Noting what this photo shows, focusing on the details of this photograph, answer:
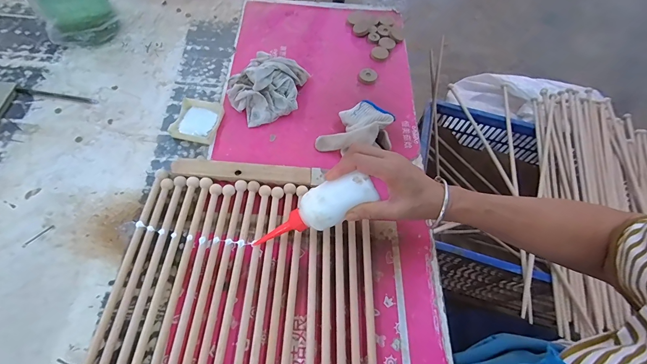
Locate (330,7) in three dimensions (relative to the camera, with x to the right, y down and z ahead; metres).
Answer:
(0.014, -0.389, 0.681)

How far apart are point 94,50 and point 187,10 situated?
20.2cm

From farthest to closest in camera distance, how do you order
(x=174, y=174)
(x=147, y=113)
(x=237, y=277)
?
1. (x=147, y=113)
2. (x=174, y=174)
3. (x=237, y=277)

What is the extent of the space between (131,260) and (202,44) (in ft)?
1.414

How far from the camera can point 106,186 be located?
0.465m

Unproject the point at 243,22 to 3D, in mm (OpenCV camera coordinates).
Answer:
(-172, -343, 652)

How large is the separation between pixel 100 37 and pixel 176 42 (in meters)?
0.128

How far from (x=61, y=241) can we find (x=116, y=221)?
0.071m

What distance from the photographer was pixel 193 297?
1.327 ft

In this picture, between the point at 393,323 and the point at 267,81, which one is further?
the point at 267,81

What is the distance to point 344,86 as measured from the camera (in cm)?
58.7

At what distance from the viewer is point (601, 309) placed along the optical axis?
63.6 centimetres

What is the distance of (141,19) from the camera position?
631mm

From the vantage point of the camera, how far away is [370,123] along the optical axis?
0.497 m

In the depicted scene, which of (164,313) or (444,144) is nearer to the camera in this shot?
(164,313)

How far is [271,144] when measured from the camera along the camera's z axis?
0.526 m

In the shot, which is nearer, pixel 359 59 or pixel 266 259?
pixel 266 259

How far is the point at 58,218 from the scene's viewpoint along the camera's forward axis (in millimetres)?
436

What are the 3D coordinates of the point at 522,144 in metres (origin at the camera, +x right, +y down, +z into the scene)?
(0.606, -0.114, 0.957)

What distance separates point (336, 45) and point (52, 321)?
0.634 m

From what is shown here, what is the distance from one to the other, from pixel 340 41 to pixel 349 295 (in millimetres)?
503

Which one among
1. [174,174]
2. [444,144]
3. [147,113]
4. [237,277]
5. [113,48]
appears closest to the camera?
[237,277]

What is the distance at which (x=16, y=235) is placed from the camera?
420 mm
